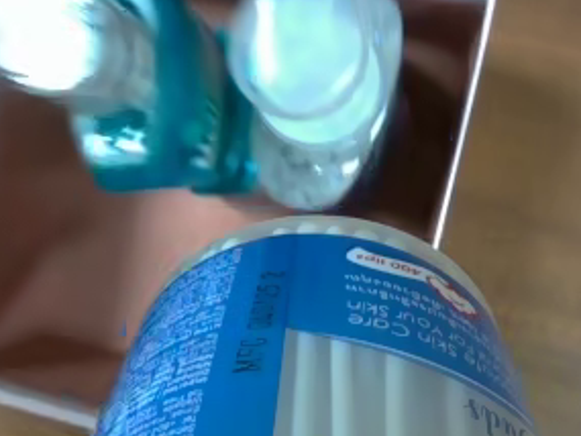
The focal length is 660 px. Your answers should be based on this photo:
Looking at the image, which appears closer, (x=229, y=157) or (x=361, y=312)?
(x=361, y=312)

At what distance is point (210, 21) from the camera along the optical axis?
340mm

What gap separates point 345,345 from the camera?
89 millimetres

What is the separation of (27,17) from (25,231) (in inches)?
6.73

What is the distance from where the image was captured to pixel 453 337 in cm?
9.6

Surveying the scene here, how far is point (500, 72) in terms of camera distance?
1.051 feet

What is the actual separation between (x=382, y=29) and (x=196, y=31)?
6.2 cm

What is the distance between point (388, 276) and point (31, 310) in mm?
283

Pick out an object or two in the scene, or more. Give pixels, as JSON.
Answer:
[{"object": "clear bottle", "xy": [312, 84]}]

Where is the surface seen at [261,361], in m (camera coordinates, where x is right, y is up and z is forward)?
(-0.004, -0.019, 0.087)

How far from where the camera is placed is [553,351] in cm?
31.8

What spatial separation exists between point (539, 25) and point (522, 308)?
0.452 feet

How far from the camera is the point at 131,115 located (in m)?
0.205

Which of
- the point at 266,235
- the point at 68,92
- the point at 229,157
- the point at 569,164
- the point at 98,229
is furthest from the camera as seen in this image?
the point at 98,229

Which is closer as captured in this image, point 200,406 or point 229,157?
point 200,406

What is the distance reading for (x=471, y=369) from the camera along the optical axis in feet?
0.298

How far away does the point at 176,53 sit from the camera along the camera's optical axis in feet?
0.698

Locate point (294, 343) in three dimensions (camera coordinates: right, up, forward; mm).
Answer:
(1, -17, 90)
